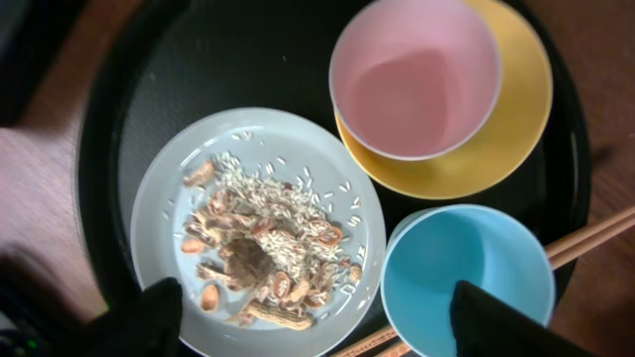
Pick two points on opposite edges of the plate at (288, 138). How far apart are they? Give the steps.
True span ≈ 18.4 cm
Edge pixels: (131, 232), (384, 232)
Span in the image = 384 - 131 = 253 px
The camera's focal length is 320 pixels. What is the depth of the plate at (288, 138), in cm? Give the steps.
Distance from the camera = focal length × true span / span in the image = 320 × 18.4 / 253 = 23.3 cm
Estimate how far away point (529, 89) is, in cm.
18.1
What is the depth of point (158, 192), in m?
0.245
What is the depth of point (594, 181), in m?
0.219
